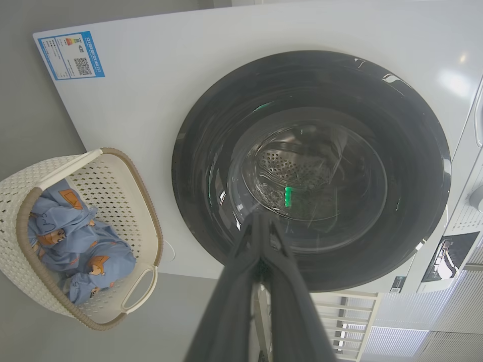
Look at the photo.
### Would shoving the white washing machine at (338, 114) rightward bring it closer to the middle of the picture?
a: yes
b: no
b

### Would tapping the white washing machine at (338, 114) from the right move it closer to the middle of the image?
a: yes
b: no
a

